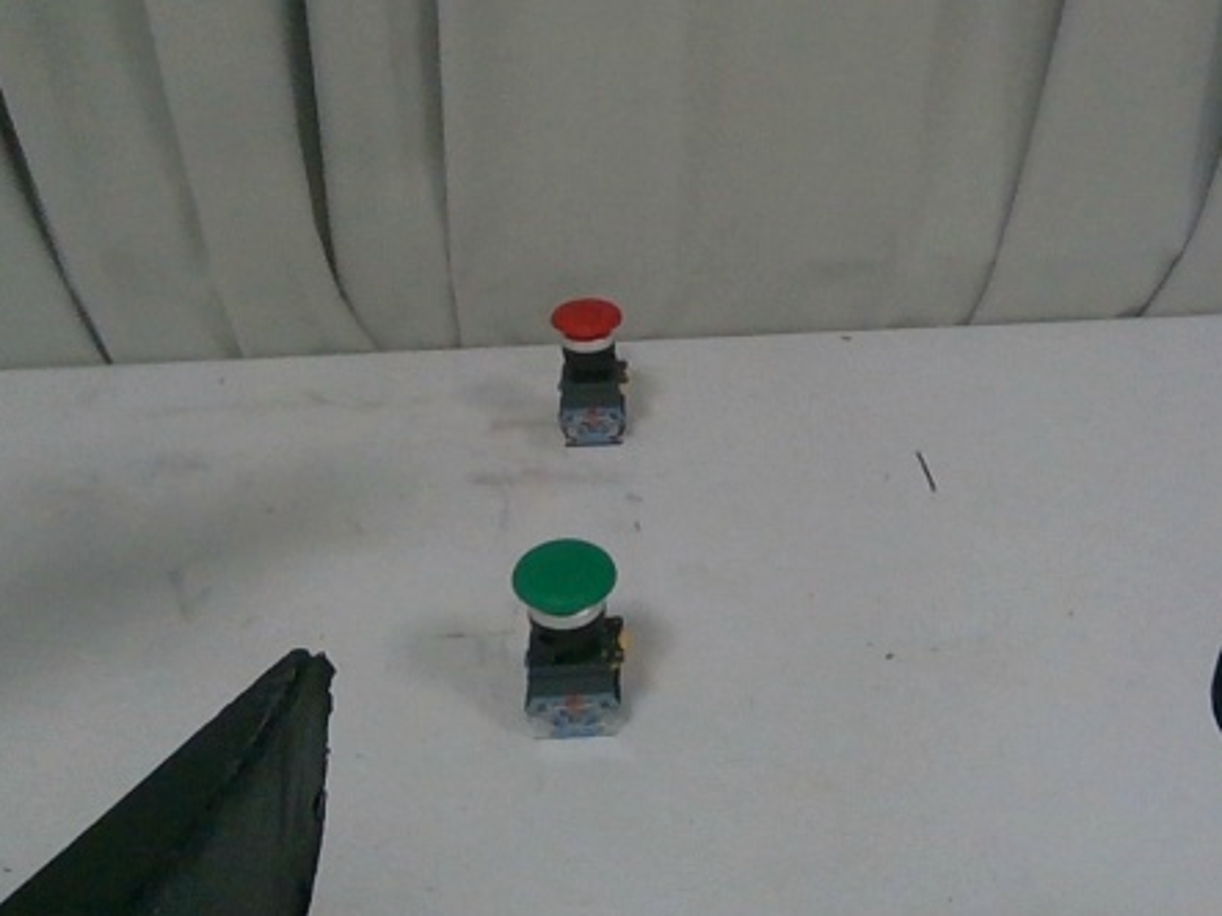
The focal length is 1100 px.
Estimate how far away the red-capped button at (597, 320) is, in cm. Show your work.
Actual span ≈ 3.6 cm
Edges: (553, 320), (622, 320)
Span in pixels = 622 − 553 = 69 px
Distance from the camera = focal length × actual span / span in pixels = 1100 × 3.6 / 69 = 57.4 cm
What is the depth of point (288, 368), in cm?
69.9
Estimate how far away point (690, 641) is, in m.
0.475
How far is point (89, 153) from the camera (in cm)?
61.6
